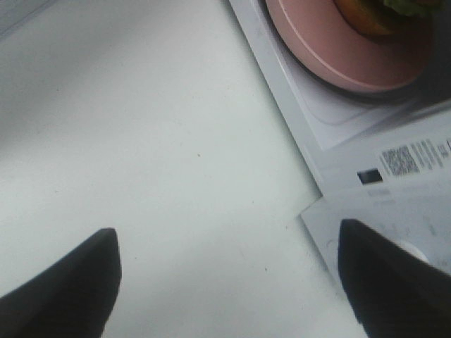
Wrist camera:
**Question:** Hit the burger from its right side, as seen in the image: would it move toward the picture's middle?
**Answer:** Yes

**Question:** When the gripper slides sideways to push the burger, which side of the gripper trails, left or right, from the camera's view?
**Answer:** Left

